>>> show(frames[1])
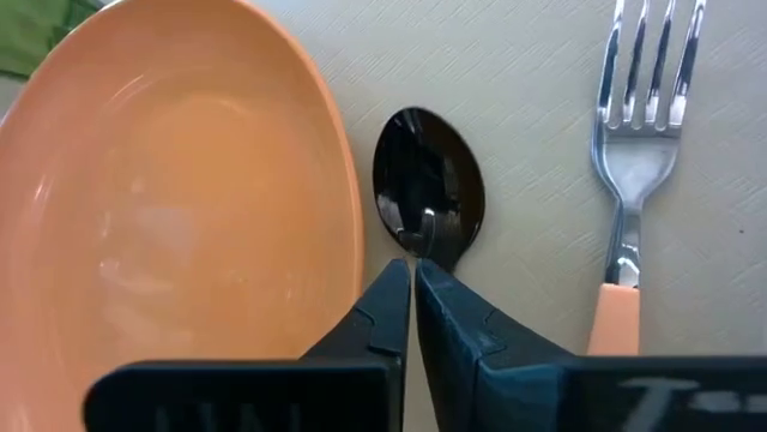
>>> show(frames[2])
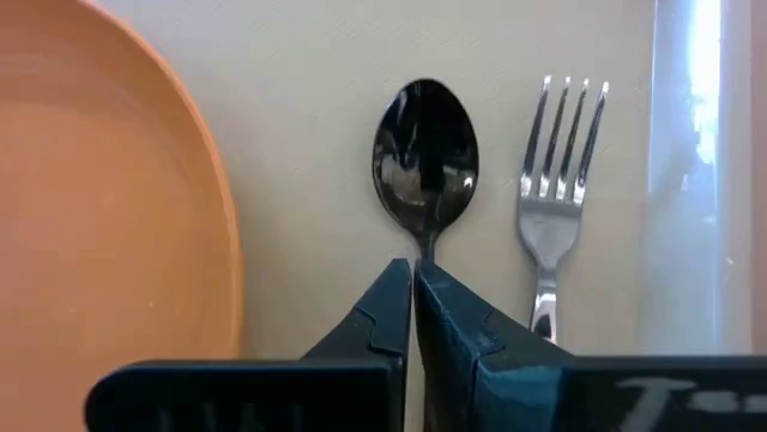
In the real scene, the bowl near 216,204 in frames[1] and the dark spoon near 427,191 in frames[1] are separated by 10.3 cm, point to point.
